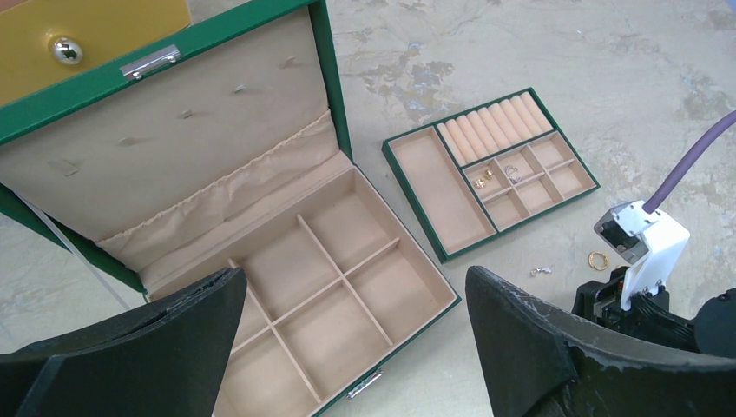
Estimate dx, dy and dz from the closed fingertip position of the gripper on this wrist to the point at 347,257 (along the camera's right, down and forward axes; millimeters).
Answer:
(-20, 23, 250)

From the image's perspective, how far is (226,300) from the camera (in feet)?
0.42

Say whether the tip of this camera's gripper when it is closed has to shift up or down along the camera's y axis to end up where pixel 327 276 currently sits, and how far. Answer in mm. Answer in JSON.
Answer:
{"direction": "down", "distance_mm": 42}

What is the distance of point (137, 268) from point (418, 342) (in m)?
0.27

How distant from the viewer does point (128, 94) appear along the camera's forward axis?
0.726ft

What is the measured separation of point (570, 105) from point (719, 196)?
0.22m

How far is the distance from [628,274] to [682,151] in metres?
0.34

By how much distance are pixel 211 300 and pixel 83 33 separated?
0.33 metres

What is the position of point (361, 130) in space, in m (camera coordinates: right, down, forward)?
(-0.015, -0.101, 0.462)

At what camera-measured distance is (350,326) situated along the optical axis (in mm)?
376

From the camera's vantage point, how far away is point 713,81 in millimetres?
546

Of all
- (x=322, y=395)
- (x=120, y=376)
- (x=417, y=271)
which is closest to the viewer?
(x=120, y=376)

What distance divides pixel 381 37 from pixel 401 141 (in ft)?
0.57

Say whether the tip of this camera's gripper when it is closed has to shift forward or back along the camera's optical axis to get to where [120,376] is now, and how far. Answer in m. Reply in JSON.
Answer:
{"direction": "back", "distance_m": 0.074}

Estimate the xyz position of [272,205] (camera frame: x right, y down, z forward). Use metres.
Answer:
(-0.097, -0.006, 0.357)

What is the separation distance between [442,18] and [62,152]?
0.49 metres

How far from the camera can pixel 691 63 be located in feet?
1.82

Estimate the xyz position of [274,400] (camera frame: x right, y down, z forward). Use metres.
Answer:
(-0.093, 0.176, 0.348)

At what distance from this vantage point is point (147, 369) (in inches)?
3.26

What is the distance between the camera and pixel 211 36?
0.723ft

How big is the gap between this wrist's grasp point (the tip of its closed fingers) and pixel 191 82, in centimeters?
18.0

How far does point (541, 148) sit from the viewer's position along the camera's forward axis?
472 mm

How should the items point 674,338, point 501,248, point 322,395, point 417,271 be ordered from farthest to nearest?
point 501,248
point 417,271
point 322,395
point 674,338

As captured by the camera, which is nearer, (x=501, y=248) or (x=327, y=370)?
(x=327, y=370)

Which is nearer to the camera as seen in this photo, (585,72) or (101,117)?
(101,117)

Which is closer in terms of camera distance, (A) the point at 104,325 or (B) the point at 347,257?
(A) the point at 104,325

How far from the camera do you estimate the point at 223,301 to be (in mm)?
125
